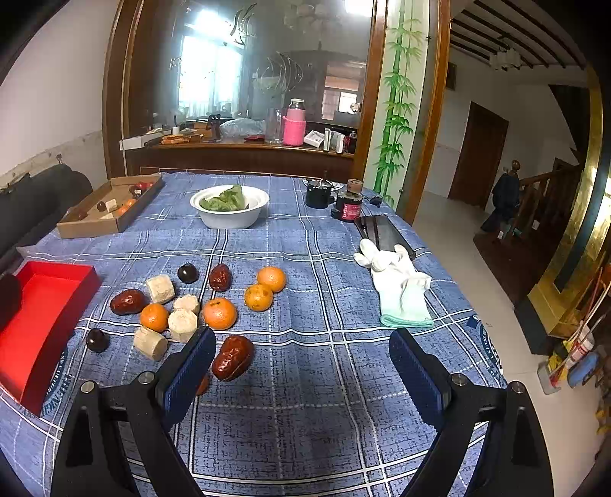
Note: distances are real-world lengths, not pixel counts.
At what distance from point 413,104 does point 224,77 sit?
2.808 feet

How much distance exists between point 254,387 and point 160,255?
0.871 ft

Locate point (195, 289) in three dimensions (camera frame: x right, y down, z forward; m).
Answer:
(-0.142, 0.033, 0.289)

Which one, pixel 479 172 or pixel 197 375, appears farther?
pixel 479 172

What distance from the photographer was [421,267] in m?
0.360

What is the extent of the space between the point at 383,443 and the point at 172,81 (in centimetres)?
155.6

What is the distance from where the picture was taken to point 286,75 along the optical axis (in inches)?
30.18

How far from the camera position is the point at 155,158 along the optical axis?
2.903ft

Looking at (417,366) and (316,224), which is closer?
(417,366)

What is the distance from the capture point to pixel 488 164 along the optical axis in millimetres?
3105

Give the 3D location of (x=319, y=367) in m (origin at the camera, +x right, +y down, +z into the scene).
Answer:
(0.018, 0.104, 0.220)

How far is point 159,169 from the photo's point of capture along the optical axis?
0.921 meters

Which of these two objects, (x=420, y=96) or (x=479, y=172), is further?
(x=479, y=172)

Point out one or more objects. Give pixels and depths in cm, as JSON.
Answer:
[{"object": "blue tablecloth", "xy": [306, 382], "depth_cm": 20.3}]

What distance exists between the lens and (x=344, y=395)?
0.635ft

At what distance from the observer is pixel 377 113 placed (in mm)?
789

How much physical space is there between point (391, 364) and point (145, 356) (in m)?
0.265

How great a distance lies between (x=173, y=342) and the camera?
21.8 centimetres
